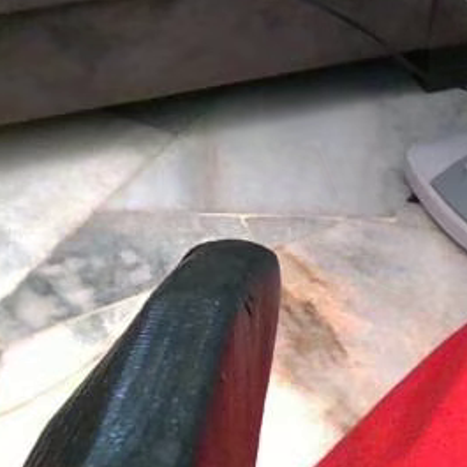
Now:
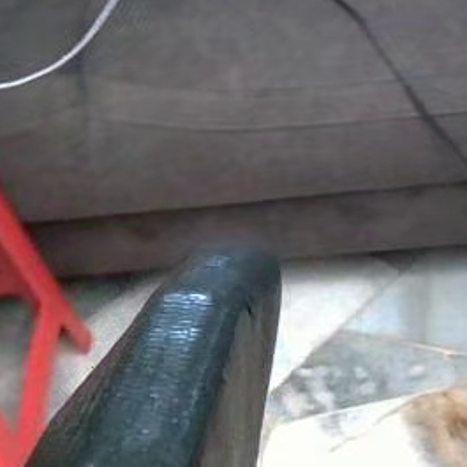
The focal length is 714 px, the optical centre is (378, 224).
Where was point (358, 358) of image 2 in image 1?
[125, 241]
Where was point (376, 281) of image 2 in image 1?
[142, 149]
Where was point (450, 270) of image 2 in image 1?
[238, 124]
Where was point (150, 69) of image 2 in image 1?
out of view
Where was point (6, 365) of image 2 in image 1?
out of view
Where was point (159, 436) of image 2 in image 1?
on the gripper
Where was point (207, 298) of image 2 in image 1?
on the gripper
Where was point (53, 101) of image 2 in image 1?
out of view
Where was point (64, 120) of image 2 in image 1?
out of view
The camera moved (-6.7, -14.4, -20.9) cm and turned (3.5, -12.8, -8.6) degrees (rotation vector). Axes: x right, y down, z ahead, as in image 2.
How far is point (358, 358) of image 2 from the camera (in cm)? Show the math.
In image 1: (125, 241)
Lens distortion: small
Without the rotation = (125, 241) rotated by (-3.5, 12.8, 8.6) degrees = (290, 258)
Parallax in y = 258 − 358 = -100 px
Pixels from centre = 258 − 224 = 34 px
Depth = (focal length × move down − pixels from centre × move ahead) ÷ parallax = (714 × (-14.4) − 34 × (-20.9)) ÷ (-100) = (-10281.6 − (-710.6)) ÷ (-100) = -9571 ÷ (-100) = 95.7 cm
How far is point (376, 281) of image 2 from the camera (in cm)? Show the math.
In image 1: (142, 149)
Lens distortion: small
Without the rotation = (142, 149) rotated by (-3.5, 12.8, 8.6) degrees = (319, 174)
Parallax in y = 174 − 281 = -107 px
Pixels from centre = 174 − 224 = -50 px
Depth = (focal length × move down − pixels from centre × move ahead) ÷ parallax = (714 × (-14.4) − (-50) × (-20.9)) ÷ (-107) = (-10281.6 − 1045) ÷ (-107) = -11326.6 ÷ (-107) = 105.9 cm
